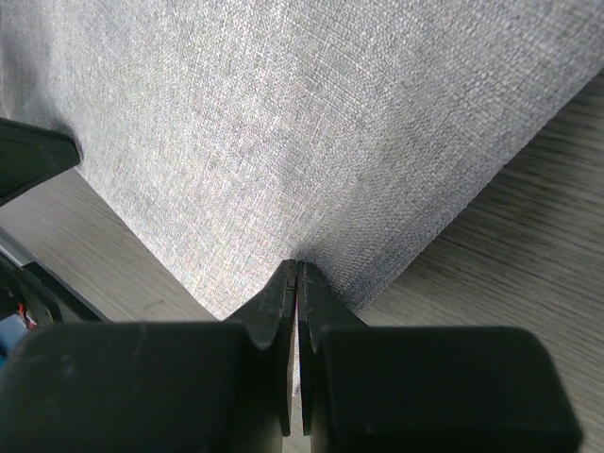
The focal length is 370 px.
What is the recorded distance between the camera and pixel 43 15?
0.183 m

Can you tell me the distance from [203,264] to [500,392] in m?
0.163

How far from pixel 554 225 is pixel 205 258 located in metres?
0.141

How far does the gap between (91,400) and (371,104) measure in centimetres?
9.8

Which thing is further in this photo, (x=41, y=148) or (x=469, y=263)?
(x=41, y=148)

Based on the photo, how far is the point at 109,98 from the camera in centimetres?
17.7

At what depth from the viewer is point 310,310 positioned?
9.2 cm

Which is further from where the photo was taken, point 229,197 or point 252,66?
point 229,197

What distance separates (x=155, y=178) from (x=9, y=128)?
0.084 m

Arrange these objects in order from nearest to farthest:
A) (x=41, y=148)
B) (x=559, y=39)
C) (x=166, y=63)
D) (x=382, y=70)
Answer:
(x=559, y=39), (x=382, y=70), (x=166, y=63), (x=41, y=148)

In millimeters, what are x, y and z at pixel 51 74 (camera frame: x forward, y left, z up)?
(199, 137, 83)

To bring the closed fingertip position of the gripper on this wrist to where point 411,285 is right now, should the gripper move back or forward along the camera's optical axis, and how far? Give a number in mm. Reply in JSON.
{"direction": "back", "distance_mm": 21}

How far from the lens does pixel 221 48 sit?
0.128 m

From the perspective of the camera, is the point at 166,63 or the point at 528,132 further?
the point at 166,63

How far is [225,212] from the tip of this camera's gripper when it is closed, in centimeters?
4.0

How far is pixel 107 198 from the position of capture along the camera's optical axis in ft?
0.696

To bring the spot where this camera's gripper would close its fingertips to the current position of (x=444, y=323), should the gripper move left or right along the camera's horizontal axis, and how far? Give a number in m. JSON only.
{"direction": "right", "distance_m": 0.052}

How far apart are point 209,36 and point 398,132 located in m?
0.076

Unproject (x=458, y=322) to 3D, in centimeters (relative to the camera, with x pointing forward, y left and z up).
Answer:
(12.3, -5.2, -3.2)

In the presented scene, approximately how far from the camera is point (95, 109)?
0.613ft

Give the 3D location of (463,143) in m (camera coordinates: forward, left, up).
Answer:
(0.098, -0.043, 0.022)

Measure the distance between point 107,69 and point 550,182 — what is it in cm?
18.3

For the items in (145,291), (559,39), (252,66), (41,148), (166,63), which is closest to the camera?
(559,39)

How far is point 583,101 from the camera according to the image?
8.2 centimetres

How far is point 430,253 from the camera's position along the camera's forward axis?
11.9 centimetres

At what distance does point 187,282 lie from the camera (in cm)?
19.3

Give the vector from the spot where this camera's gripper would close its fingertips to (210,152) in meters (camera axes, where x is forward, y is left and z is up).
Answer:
(0.001, 0.035, 0.048)
